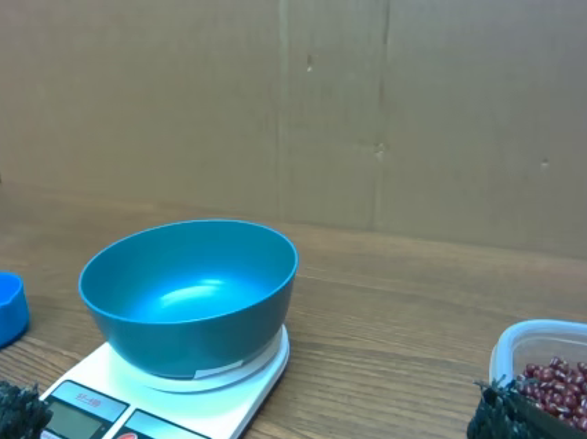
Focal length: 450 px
Q: For the shortest reach from an image edge to the bowl seen at x=185, y=286, should the arm enter from the left or right edge?
A: Left.
Q: If a printed copy of the photo were rotated by 180 degrees twice, where would the bowl seen at x=185, y=286 be, left or right?
A: Left.
